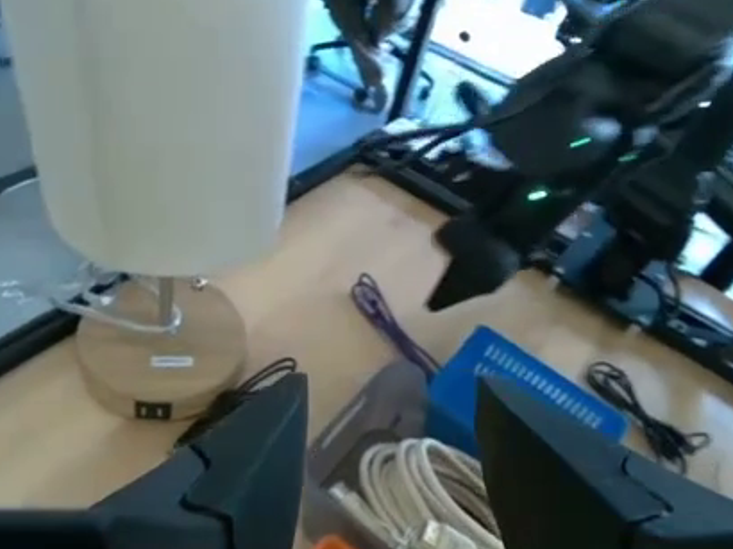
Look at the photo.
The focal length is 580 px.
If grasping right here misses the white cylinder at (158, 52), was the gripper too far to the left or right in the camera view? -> right
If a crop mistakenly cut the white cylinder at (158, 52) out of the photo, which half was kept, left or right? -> right
